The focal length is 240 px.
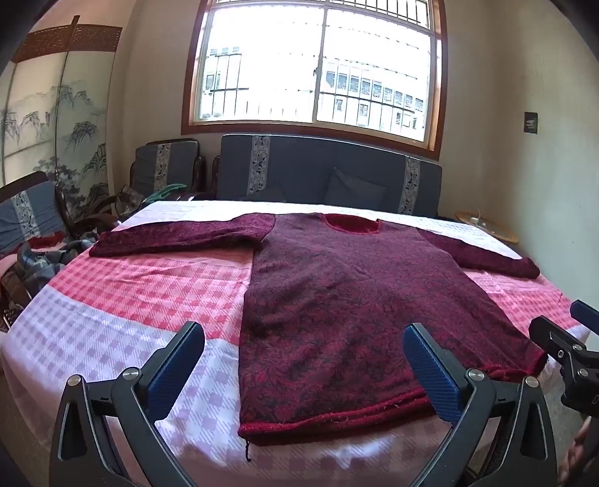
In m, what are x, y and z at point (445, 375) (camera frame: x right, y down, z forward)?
(0.052, 0.046, 0.062)

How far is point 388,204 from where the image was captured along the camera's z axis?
153.0cm

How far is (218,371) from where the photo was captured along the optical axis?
0.208 metres

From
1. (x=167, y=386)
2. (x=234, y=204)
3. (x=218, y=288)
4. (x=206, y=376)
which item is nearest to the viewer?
(x=167, y=386)

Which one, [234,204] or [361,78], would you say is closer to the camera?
[234,204]

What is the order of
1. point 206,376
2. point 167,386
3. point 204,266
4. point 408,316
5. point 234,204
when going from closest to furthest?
point 167,386 < point 206,376 < point 408,316 < point 204,266 < point 234,204

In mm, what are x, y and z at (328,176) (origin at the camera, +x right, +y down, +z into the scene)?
(184, -434, 1478)

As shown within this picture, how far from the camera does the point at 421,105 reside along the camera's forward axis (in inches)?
63.91

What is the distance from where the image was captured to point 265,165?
1485 millimetres

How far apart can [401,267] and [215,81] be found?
204.5 centimetres

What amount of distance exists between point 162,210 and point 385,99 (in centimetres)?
189.2

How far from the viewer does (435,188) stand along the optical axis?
150.3 cm

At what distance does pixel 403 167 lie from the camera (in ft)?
4.787

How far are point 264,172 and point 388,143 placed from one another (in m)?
0.953

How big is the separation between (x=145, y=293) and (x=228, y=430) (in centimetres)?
24.8

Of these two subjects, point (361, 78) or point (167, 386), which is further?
point (361, 78)

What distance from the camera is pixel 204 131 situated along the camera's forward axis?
153.5cm

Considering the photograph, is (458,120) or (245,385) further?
(458,120)

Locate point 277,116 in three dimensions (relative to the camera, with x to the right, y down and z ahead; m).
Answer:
(-0.181, -1.050, 1.734)

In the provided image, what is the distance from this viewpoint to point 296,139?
4.706 ft

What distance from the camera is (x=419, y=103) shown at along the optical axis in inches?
63.71

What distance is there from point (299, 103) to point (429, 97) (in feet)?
3.717

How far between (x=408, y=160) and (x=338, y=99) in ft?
2.506
